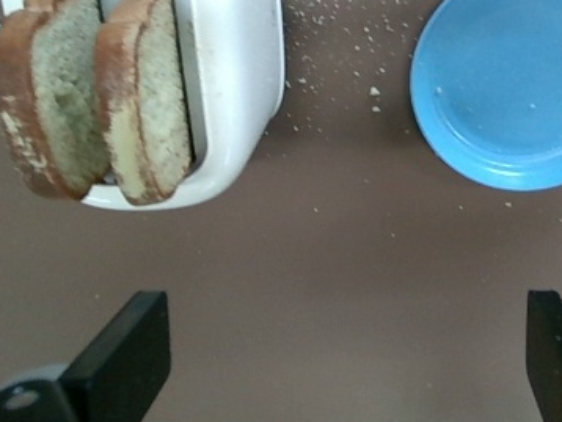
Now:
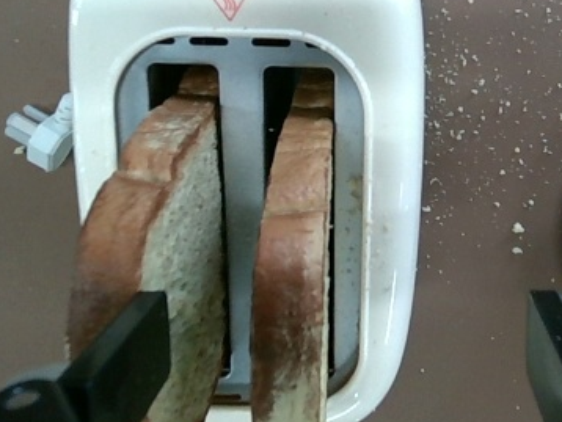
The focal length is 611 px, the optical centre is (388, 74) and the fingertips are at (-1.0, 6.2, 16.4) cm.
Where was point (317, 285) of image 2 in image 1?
[131, 54]
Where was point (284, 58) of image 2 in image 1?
out of view
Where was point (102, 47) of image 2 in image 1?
out of view
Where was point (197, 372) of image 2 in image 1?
[90, 142]
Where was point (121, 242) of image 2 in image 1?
[18, 36]
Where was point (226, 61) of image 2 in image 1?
out of view
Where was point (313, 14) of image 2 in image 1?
out of view
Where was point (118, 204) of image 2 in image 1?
[16, 20]
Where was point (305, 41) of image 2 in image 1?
out of view
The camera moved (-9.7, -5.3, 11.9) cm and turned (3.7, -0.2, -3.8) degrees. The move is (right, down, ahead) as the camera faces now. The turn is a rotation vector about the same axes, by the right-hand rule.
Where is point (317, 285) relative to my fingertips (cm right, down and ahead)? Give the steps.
Same point in image 1: (131, 54)
Lens distortion: small
Without the rotation = (131, 54) rotated by (-3.7, 0.2, 3.8) degrees = (134, 77)
Parallax in y = 77 - 285 = -208 px
Pixels from centre = 77 - 74 = 3 px
Depth = (focal length * move down - pixels from centre * move ahead) / parallax = (611 * (-5.3) - 3 * 11.9) / (-208) = (-3238.3 - 35.7) / (-208) = -3274 / (-208) = 15.7 cm
Right of the camera = (x - centre x) * depth / focal length = (317 - 388) * 15.7 / 611 = -1.8 cm
Down from the camera = (y - centre y) * depth / focal length = (285 - 74) * 15.7 / 611 = 5.4 cm
From the fingertips = (right, down, depth) - fingertips = (-1.8, 5.4, 15.7) - (-1.0, 6.2, 16.4) = (-0.8, -0.8, -0.7) cm
Would the fingertips close on that exact spot? yes
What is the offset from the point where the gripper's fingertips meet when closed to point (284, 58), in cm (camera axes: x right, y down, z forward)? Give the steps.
Same point in image 1: out of view, so can't triangulate
Depth by eye ≈ 21.4 cm
Right of the camera = (x - centre x) * depth / focal length = (284 - 388) * 21.4 / 611 = -3.6 cm
Down from the camera = (y - centre y) * depth / focal length = (58 - 74) * 21.4 / 611 = -0.6 cm
From the fingertips = (right, down, depth) - fingertips = (-3.6, -0.6, 21.4) - (-1.0, 6.2, 16.4) = (-2.6, -6.8, 5.0) cm
Would the fingertips close on that exact spot? no
